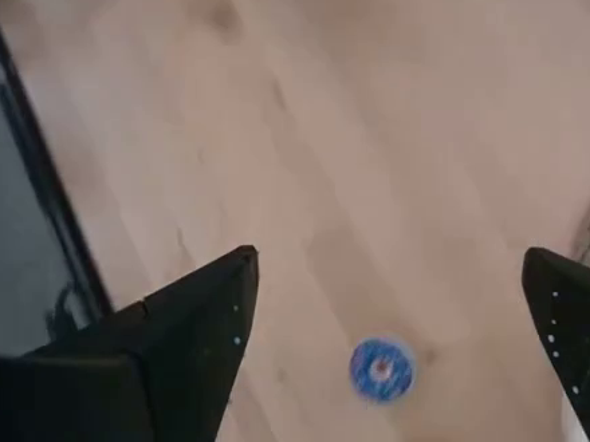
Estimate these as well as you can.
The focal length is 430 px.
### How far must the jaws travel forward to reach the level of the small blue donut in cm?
about 16.1 cm

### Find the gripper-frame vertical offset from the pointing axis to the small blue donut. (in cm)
16.6 cm down

